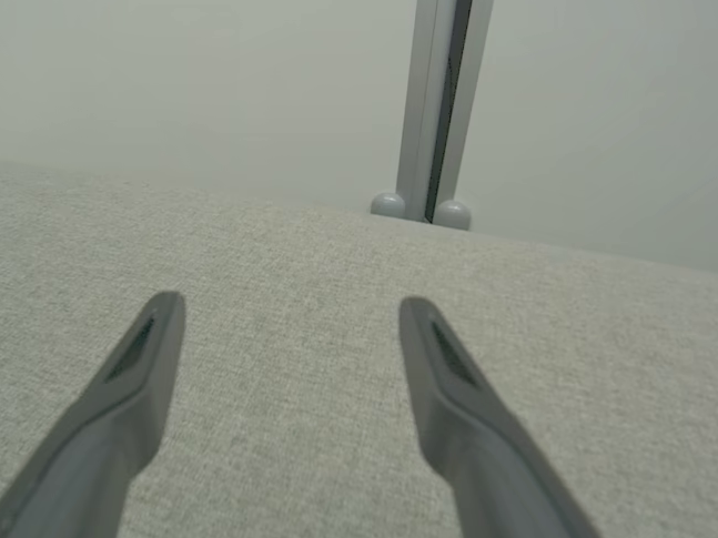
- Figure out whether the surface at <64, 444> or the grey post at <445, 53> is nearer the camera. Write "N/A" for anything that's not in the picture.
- the surface at <64, 444>
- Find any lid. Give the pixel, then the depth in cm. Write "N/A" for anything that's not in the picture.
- N/A
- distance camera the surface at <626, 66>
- about 48.8 centimetres
